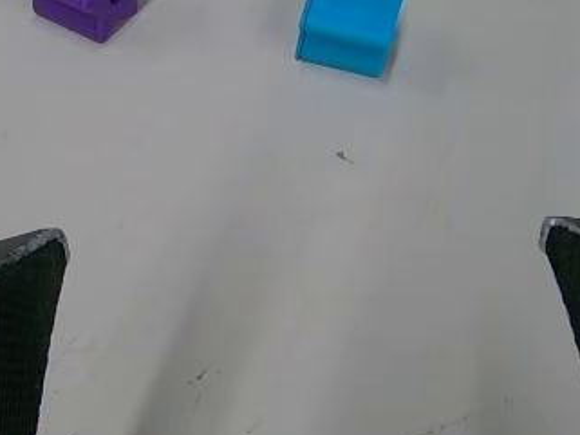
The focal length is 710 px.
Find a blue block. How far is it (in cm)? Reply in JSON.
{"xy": [353, 15], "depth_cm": 21.5}
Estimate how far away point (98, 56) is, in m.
0.23
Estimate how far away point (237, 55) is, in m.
0.23
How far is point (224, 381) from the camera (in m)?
0.16
